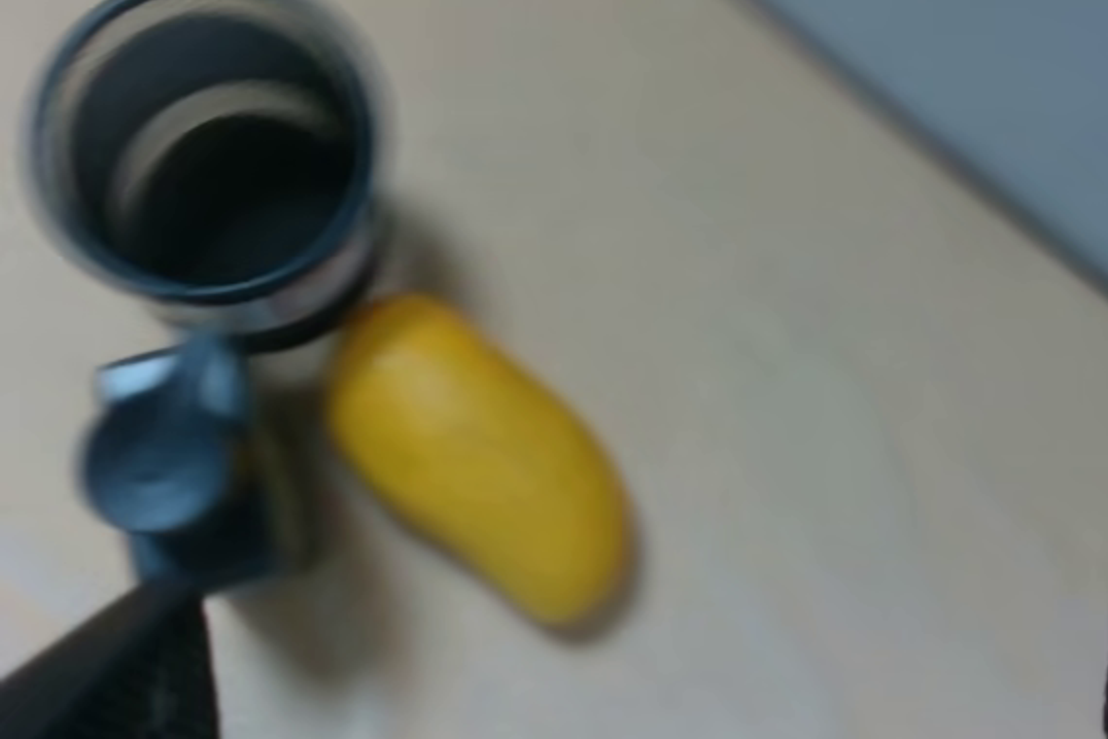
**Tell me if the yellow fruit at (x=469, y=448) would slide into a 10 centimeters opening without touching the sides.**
yes

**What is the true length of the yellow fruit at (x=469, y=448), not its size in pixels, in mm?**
about 113 millimeters

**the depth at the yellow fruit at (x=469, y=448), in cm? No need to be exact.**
about 34 centimeters

